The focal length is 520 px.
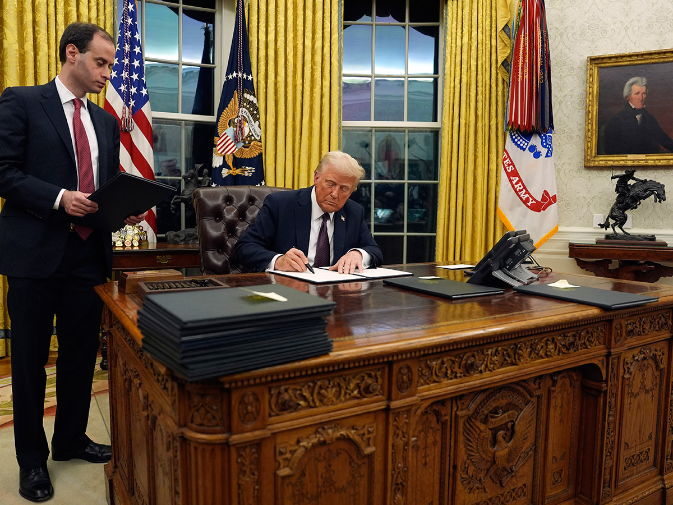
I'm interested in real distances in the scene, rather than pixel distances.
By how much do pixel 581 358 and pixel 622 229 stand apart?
10.6 feet

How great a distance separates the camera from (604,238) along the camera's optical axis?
4.47m

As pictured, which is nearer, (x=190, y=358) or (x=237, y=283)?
(x=190, y=358)

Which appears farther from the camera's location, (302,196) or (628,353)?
(302,196)

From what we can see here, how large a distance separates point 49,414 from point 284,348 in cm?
240

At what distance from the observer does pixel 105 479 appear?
1.99 meters

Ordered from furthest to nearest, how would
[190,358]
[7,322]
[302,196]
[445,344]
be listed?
[7,322] > [302,196] > [445,344] > [190,358]

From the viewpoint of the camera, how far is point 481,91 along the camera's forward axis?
4.70m

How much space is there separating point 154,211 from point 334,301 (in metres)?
2.98

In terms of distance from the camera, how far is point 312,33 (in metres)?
4.45

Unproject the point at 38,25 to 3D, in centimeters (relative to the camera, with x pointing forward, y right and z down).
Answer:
(368, -211, -161)

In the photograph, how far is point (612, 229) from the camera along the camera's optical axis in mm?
4617

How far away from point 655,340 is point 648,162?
129 inches

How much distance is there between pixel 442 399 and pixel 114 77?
139 inches

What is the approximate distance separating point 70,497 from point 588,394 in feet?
6.39

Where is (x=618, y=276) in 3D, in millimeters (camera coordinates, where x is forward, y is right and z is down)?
(4336, 2350, 203)

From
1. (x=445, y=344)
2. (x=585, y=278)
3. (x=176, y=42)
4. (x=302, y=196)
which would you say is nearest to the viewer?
(x=445, y=344)

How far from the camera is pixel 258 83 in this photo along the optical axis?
4379 millimetres

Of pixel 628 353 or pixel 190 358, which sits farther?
pixel 628 353

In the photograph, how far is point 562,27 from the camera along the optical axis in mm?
4734

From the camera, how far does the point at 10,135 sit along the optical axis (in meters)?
1.90

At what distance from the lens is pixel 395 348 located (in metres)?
1.18

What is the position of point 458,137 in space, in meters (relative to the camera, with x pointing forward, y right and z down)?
(4.78, 1.12, -1.06)
